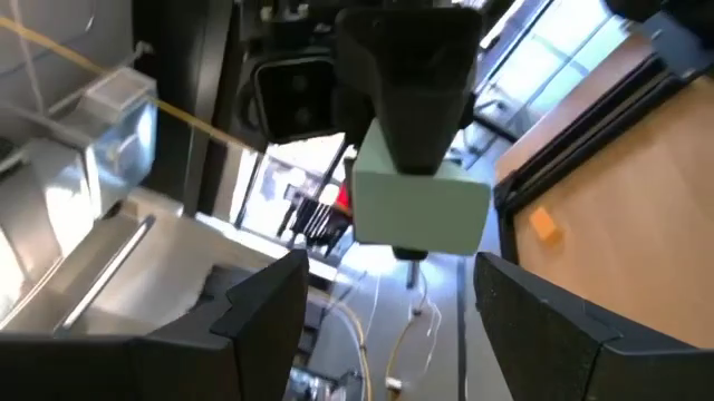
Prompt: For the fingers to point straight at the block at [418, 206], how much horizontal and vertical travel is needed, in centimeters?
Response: 0.8 to the right, 1.6 up

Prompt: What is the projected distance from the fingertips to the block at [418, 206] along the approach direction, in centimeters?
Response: 1.1

